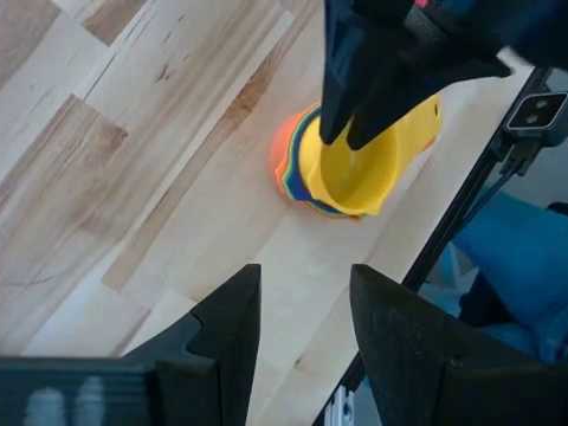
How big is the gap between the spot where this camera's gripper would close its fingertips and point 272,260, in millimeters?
211

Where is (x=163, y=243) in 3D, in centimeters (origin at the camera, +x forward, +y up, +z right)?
(28.5, -2.3, -9.0)

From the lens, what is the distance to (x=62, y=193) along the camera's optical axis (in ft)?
0.841

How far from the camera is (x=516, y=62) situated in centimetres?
39.6

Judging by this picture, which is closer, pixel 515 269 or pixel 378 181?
pixel 378 181

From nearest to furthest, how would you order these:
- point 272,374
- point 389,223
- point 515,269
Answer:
point 272,374
point 389,223
point 515,269

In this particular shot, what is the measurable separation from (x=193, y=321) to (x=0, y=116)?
25.0 centimetres

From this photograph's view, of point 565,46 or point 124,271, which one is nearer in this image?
point 565,46

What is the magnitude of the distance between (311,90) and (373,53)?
0.163 metres

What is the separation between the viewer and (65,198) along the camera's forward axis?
257mm

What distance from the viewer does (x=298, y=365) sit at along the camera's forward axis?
338 mm

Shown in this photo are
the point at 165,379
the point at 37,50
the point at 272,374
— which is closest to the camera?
the point at 165,379

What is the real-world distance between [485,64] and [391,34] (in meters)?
0.047

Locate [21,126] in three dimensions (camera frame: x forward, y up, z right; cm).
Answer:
(24.4, 5.7, -17.1)

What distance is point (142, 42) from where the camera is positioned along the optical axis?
0.266 meters

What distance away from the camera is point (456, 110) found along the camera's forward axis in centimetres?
37.4

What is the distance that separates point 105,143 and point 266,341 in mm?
201

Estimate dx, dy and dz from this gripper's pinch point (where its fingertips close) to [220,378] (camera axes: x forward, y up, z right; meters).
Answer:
(-0.053, -0.005, -0.017)

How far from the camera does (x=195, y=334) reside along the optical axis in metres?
0.065

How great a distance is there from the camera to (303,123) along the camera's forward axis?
25.4 cm

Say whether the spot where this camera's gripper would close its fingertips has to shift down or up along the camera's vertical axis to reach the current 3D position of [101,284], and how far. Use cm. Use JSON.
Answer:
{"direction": "down", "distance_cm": 3.1}

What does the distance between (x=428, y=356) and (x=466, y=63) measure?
144mm

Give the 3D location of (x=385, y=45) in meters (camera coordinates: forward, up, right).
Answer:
(0.154, 0.067, 0.040)

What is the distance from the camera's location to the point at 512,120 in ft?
1.265

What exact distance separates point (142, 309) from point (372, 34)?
240 mm

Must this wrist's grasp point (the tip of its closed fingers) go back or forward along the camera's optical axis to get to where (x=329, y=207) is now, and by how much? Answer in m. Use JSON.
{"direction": "forward", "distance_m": 0.145}
